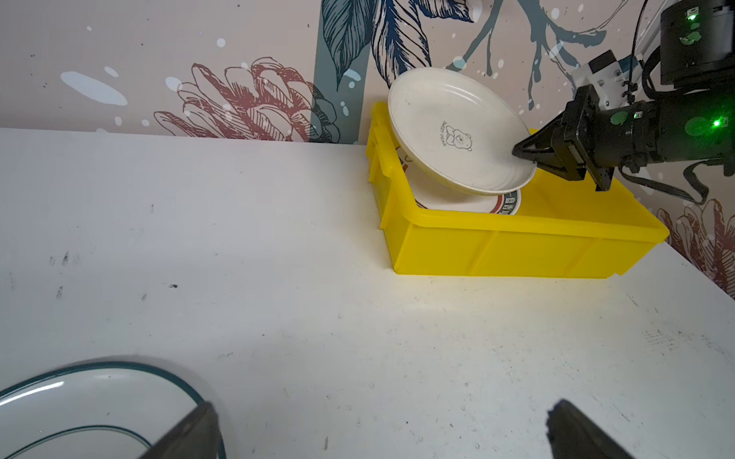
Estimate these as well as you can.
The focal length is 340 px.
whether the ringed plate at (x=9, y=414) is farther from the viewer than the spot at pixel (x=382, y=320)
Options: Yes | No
No
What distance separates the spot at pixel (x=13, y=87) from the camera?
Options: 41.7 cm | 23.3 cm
41.7 cm
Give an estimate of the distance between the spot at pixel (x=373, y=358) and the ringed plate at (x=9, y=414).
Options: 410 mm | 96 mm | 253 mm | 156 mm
253 mm
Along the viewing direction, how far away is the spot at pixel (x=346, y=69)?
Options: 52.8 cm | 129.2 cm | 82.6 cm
52.8 cm
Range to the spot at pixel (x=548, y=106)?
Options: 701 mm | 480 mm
701 mm
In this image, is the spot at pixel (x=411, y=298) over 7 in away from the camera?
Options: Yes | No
Yes
